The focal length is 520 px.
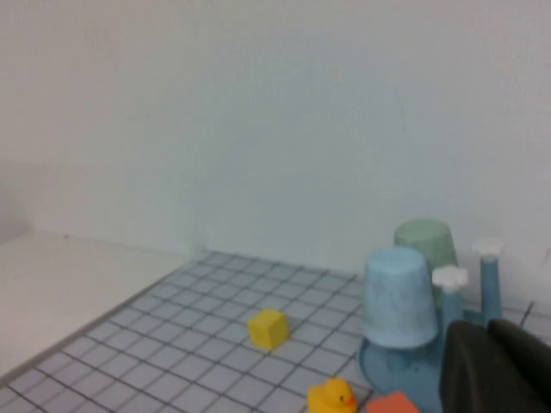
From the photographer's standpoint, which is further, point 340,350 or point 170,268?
point 170,268

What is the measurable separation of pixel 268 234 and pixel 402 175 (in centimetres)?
23.2

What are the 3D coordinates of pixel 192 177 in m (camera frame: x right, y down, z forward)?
(-0.116, -0.054, 0.792)

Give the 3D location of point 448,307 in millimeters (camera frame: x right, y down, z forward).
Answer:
(151, 80, 438)

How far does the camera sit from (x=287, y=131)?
2.154 ft

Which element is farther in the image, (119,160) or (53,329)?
(119,160)

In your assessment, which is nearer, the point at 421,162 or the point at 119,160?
the point at 421,162

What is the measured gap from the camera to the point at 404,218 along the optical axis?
0.62 metres

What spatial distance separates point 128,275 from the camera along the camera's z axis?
0.82m

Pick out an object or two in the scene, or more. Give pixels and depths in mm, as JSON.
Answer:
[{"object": "cup", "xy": [397, 297], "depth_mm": 460}]

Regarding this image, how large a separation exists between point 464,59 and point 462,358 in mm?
471

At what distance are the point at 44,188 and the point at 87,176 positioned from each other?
157 mm

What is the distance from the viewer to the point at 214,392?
0.54 meters

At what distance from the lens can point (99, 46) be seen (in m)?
0.79

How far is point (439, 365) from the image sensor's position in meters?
0.50

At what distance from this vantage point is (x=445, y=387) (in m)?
0.11

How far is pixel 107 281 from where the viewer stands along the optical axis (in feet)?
2.69

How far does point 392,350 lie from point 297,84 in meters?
0.32
